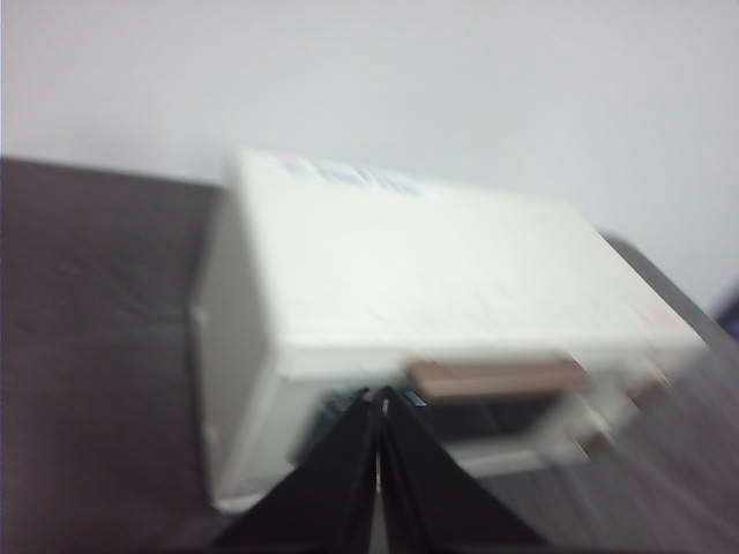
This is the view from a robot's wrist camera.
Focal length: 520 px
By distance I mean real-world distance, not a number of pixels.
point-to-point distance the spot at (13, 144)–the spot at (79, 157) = 0.067 m
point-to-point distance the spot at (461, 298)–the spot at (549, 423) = 0.178 m
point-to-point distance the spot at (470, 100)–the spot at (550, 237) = 0.355 m
